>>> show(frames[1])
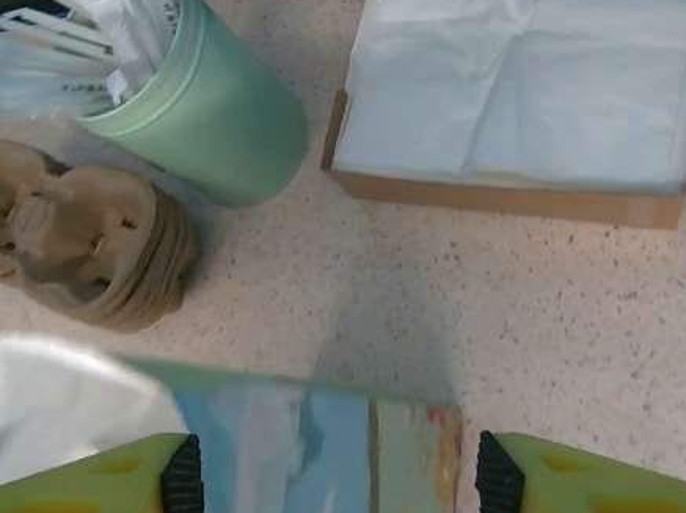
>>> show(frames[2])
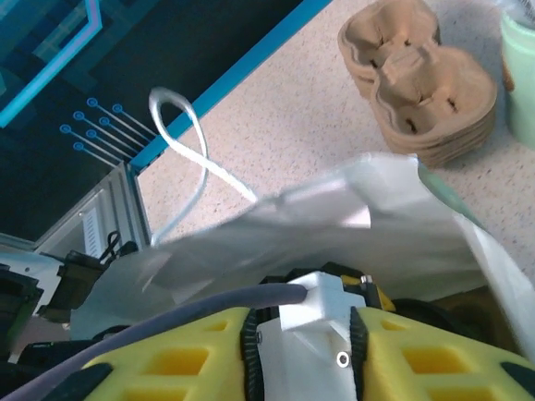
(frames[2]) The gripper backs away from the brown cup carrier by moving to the left.
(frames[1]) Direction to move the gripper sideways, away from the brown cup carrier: right.
